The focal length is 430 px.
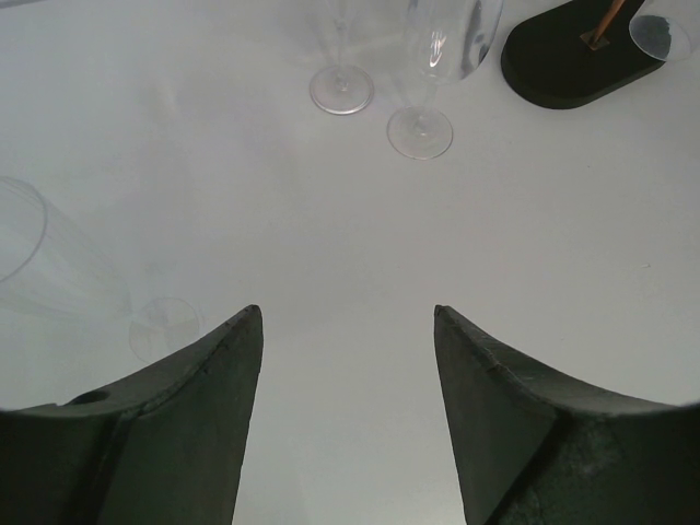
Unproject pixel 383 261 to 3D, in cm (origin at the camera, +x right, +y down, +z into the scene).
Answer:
(2.8, -0.1, 39.5)

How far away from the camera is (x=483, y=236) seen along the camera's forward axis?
405 mm

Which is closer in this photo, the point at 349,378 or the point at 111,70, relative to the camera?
the point at 349,378

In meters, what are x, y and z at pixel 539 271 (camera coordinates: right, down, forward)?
(0.173, 0.008, 0.394)

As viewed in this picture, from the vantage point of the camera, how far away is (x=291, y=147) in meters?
0.436

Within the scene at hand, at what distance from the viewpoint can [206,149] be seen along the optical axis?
17.05 inches

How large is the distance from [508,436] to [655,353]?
1.237 ft

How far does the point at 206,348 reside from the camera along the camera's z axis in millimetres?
104

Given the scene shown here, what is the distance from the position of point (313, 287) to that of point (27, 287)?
227mm

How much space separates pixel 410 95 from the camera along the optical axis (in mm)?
463

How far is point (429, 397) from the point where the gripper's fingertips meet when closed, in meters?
0.234

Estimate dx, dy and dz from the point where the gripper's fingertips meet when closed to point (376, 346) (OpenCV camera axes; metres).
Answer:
(0.022, 0.053, 0.219)

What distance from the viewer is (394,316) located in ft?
1.237

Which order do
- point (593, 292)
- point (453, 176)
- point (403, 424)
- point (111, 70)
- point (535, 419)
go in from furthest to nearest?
1. point (111, 70)
2. point (453, 176)
3. point (593, 292)
4. point (403, 424)
5. point (535, 419)

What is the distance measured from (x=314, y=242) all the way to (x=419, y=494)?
230mm

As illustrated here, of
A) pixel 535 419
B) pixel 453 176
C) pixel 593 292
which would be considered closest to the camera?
pixel 535 419

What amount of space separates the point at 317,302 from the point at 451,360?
10.33 inches

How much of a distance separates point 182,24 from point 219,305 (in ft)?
1.138

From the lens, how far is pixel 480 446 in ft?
0.319

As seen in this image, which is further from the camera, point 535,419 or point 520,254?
point 520,254

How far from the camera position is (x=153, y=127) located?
17.38 inches

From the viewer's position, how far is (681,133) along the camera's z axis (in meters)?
0.452

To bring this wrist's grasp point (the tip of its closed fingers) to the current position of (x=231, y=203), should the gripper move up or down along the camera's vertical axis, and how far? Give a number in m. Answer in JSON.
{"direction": "up", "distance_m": 0.076}

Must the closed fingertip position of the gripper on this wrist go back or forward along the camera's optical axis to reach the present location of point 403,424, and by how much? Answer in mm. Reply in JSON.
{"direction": "forward", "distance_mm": 196}

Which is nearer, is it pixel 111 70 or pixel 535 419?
pixel 535 419

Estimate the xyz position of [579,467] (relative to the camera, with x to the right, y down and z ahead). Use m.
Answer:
(0.031, 0.028, 0.057)

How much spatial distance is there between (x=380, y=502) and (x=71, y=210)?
1.260ft
